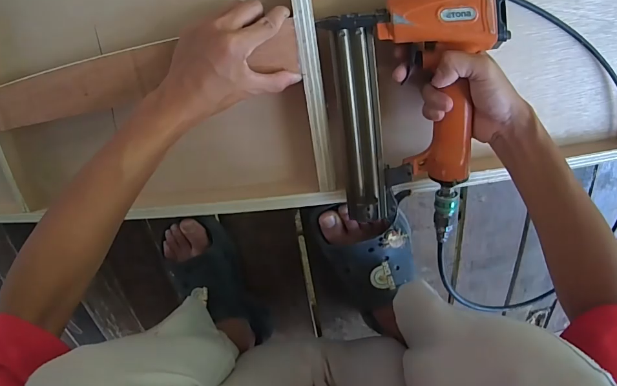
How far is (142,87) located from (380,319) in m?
0.389

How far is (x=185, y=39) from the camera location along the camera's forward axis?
0.327 metres

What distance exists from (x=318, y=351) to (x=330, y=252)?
0.410 ft

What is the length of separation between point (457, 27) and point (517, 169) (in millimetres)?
146

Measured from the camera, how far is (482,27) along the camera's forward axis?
0.300 metres

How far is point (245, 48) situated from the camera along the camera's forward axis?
0.313m

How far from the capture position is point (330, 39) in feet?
1.126

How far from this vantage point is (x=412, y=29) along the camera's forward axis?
31.6cm

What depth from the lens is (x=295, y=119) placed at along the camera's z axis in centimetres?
43.2

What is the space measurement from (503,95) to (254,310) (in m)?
0.427

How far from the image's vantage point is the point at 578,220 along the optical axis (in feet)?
0.962

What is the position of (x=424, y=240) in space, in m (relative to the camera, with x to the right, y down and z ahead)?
(0.157, 0.067, 0.527)

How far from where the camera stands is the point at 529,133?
32.4 centimetres

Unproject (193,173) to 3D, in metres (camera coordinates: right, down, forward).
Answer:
(-0.134, -0.020, 0.451)

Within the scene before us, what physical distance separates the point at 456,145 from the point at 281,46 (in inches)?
7.61

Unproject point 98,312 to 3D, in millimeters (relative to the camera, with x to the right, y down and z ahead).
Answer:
(-381, 230, 636)

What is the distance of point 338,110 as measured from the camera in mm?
375
